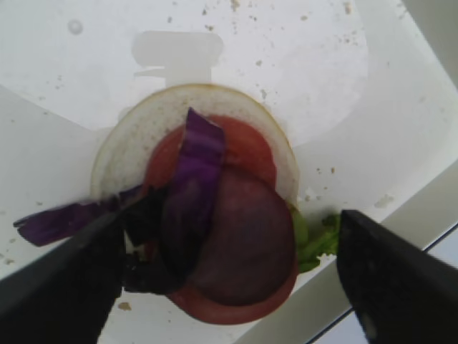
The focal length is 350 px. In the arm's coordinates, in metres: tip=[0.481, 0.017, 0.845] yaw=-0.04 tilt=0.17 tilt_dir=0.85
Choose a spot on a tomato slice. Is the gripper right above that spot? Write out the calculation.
Tomato slice: at (248, 153)
Going straight down, the gripper lands at: (226, 215)
Error right in the picture ~ 0.010 m
Error up in the picture ~ 0.021 m
Picture right, in the arm's axes = (cos(yaw), sin(yaw)) = (cos(-0.04), sin(-0.04)) = (0.999, -0.040)
Picture up, in the arm's axes = (-sin(yaw), cos(yaw)) = (0.040, 0.999)
Move = error right * picture right + error up * picture up = 0.010 * (0.999, -0.040) + 0.021 * (0.040, 0.999) = (0.011, 0.021) m
Target = tip + move = (0.481, 0.017) + (0.011, 0.021) = (0.492, 0.038) m
Length of the move = sqrt(0.011**2 + 0.021**2) = 0.024 m
Lined up (within 0.02 m)? 0.024 >= 0.02, so no
